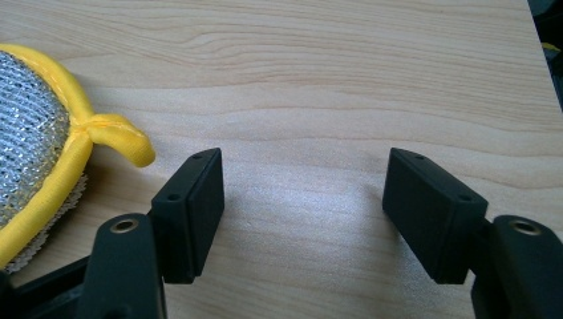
is the surface at [270, 79] closer than 8 centimeters to the camera Nope
Find the distance between the surface at [527, 298] and the camera. In cm, please. Leave out the unit. 4.5
Quick one: the surface at [227, 237] nearer the lens than the surface at [152, 52]? Yep
How much extra depth does the surface at [311, 77] have over the surface at [117, 158]? In cm, please. Leave out the unit. 2.0
